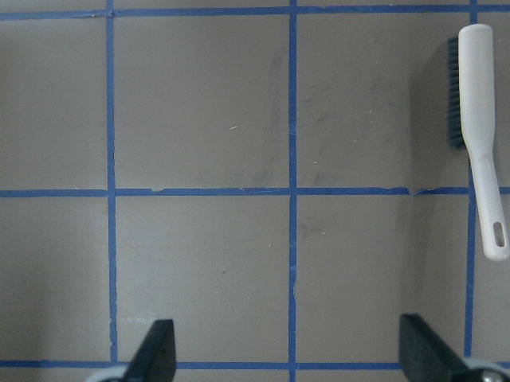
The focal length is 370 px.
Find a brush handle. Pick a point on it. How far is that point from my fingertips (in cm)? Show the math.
Where the fingertips would meet: pixel (284, 325), depth ≈ 16.0 cm
Brush handle: pixel (475, 37), depth ≈ 43.0 cm
Ahead = object depth − fingertip depth = 43.0 − 16.0 = 27.0 cm
Right of the fingertips ≈ 24.4 cm
Down from the fingertips ≈ -23.9 cm
Distance = √(ahead² + right² + down²) = √(27.0² + 24.4² + (-23.9)²) = 43.5 cm
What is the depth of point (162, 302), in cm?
50.5
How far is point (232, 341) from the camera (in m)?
0.505
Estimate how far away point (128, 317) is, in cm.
50.6
